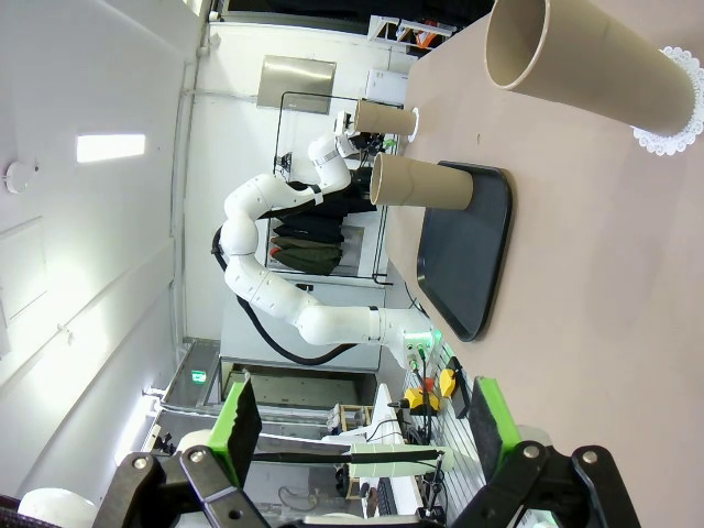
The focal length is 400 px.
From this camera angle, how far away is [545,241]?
0.42m

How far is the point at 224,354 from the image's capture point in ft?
14.82

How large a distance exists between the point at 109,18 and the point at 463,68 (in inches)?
104.03

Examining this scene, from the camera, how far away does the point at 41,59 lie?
1411 mm

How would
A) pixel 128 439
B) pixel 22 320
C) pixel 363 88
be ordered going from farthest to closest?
1. pixel 363 88
2. pixel 128 439
3. pixel 22 320

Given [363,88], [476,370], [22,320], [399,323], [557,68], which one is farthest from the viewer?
[363,88]

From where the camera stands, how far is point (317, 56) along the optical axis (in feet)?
12.61

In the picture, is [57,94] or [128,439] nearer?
[57,94]

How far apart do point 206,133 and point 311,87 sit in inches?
49.41

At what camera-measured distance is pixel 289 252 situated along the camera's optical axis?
172.69 inches

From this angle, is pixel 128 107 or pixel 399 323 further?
pixel 128 107

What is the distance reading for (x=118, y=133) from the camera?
8.148 ft

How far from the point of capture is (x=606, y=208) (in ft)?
1.05

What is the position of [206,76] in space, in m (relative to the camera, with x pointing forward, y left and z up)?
(3.796, 1.632, 2.193)

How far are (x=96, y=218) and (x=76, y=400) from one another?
1.27 metres

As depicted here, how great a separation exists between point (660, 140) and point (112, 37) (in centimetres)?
309.1

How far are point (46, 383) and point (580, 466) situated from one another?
8.523 feet

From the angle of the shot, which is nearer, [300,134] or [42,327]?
[42,327]

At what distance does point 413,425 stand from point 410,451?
0.31 metres

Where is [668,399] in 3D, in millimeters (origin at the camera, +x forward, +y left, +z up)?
(226, -238, -94)

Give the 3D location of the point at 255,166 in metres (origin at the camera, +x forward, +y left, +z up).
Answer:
(4.140, 1.077, 1.190)

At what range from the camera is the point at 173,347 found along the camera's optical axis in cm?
425.5

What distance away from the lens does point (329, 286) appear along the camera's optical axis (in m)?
4.63
